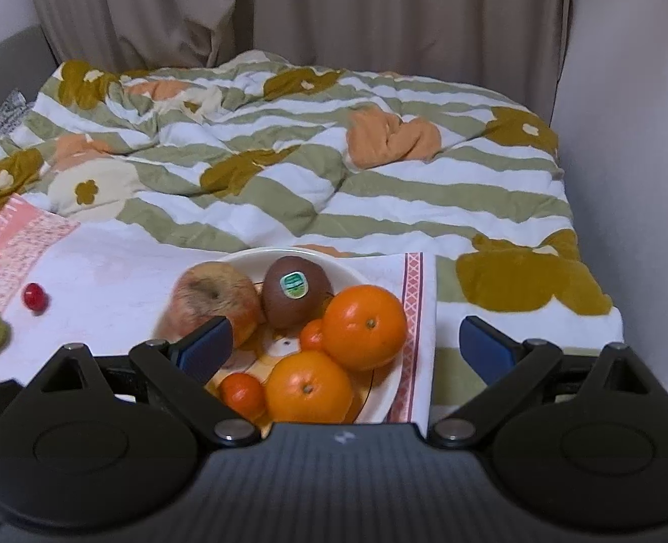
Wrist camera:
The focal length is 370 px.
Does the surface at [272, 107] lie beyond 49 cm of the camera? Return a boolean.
True
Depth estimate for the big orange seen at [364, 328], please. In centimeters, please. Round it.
Approx. 24 cm
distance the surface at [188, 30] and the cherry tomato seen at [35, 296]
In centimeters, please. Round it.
Approx. 122 cm
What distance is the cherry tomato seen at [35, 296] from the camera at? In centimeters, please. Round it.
Approx. 32 cm
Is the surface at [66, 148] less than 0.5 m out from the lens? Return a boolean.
False
